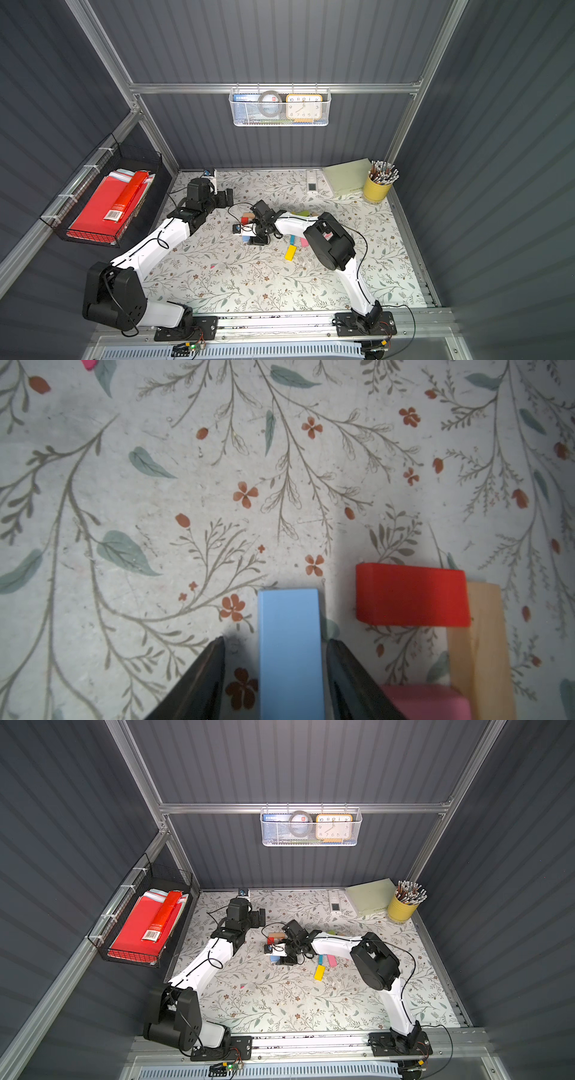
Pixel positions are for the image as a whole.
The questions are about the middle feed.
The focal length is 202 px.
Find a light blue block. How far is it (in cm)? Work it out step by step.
Pixel: (290, 671)
Endpoints: (259, 654), (321, 654)
Span in the image = 321 - 259 = 62 px
Actual span ~ 2.8 cm
Distance = focal length * actual span / span in the image = 202 * 2.8 / 62 = 9.1 cm
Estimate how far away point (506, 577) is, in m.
0.14
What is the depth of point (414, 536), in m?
0.13
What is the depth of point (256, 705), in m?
0.10
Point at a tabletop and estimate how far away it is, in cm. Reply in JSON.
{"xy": [186, 484], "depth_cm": 11.0}
